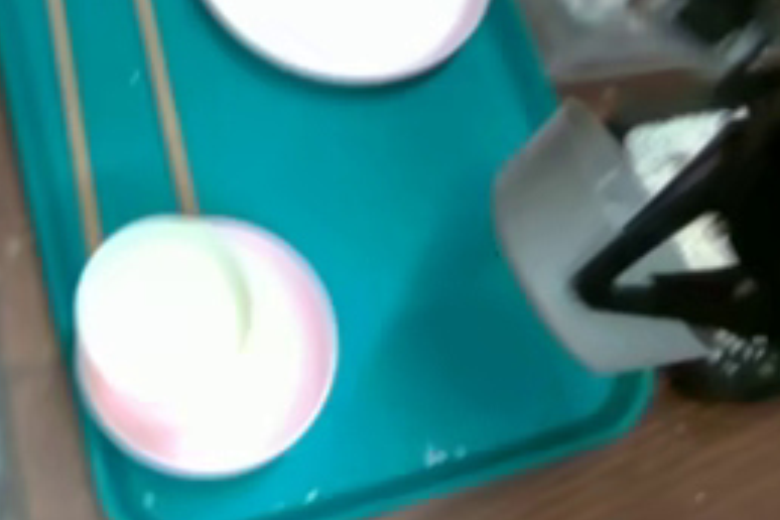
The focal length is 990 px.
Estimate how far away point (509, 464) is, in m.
0.504
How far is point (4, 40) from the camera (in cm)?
52.6
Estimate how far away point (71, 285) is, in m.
0.493
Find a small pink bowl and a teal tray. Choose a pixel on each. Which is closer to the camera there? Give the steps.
Small pink bowl: at (276, 382), depth: about 45.8 cm
Teal tray: at (464, 403), depth: about 52.2 cm
Compare the depths: 45.8 < 52.2
Answer: small pink bowl
